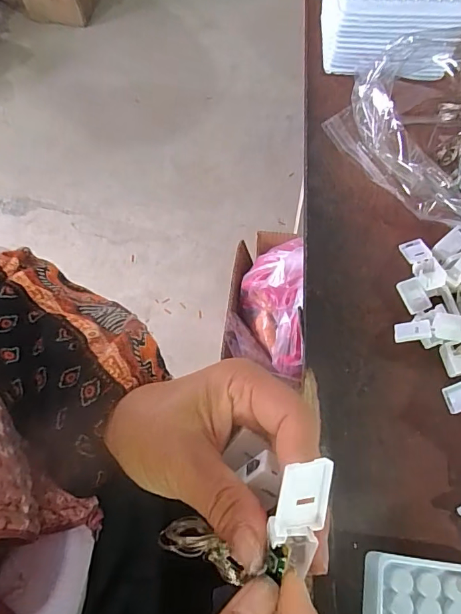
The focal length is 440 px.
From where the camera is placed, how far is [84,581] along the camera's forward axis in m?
0.363

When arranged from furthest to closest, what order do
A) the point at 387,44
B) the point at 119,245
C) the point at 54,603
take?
the point at 119,245, the point at 387,44, the point at 54,603

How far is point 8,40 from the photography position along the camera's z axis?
5.120 ft

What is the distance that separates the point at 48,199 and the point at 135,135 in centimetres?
34.9

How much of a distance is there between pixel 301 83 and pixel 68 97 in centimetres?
77.8

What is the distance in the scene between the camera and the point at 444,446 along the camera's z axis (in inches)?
11.75

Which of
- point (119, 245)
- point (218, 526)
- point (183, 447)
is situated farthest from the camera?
point (119, 245)

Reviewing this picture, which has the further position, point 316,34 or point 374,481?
point 316,34

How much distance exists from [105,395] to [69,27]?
5.785 feet

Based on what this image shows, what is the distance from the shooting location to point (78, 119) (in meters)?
1.489

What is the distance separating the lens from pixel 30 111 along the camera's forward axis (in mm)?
1482

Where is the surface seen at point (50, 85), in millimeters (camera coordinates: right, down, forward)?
(-580, -737, 1517)

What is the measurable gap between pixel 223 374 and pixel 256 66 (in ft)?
5.341

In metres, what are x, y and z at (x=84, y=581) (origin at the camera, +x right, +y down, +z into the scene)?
(-0.110, 0.215, 0.363)

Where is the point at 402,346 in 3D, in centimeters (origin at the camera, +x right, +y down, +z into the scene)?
(13.7, 3.1, 32.9)

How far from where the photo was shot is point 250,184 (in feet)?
4.257

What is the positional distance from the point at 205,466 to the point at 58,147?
1416mm

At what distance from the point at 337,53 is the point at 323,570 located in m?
0.455

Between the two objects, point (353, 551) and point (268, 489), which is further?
point (353, 551)

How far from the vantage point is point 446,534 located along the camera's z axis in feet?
0.909

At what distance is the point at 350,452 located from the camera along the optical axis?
0.989 feet

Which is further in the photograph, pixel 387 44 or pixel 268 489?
pixel 387 44

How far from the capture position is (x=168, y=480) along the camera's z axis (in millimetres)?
197
